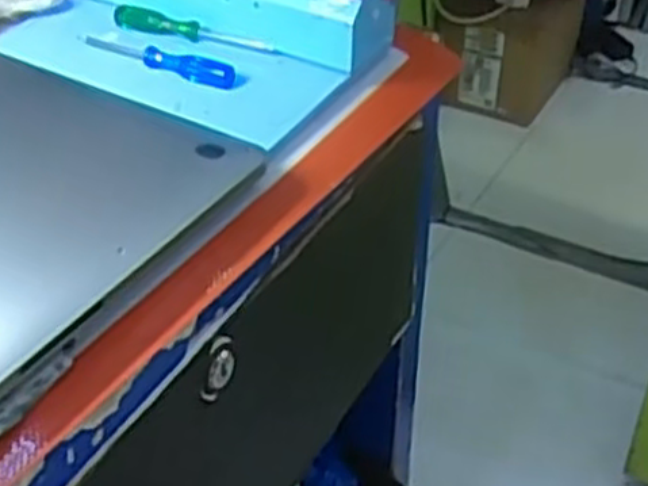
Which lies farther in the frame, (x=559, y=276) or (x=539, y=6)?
(x=539, y=6)

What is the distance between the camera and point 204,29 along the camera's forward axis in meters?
0.592

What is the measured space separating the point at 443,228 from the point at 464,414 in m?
0.441

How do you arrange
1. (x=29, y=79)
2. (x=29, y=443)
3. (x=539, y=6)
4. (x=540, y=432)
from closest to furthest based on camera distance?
1. (x=29, y=443)
2. (x=29, y=79)
3. (x=540, y=432)
4. (x=539, y=6)

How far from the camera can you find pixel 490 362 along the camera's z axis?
150.8 cm

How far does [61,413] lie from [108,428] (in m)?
0.028

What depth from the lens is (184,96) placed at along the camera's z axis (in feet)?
1.775

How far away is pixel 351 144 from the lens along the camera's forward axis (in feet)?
1.785

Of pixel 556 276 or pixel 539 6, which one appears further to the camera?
pixel 539 6

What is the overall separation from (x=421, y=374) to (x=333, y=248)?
83.7 cm

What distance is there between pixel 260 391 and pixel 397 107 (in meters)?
0.194

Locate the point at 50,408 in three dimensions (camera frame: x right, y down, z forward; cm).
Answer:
(-10.8, 6.5, 38.7)

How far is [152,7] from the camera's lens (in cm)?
60.4

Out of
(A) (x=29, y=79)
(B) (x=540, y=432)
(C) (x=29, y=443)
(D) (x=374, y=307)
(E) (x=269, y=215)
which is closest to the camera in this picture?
(C) (x=29, y=443)

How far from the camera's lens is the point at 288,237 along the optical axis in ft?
1.670

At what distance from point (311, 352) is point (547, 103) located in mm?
1597

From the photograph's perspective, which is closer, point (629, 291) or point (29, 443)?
point (29, 443)

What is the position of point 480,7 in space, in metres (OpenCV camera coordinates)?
(0.318, -0.477, 2.018)

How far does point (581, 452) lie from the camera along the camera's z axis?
1.385 m

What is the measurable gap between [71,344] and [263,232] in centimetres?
11.9

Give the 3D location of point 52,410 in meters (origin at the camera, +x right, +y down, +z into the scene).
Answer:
(-0.108, 0.066, 0.387)

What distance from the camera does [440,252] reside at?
1.715 meters

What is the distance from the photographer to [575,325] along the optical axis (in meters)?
1.579
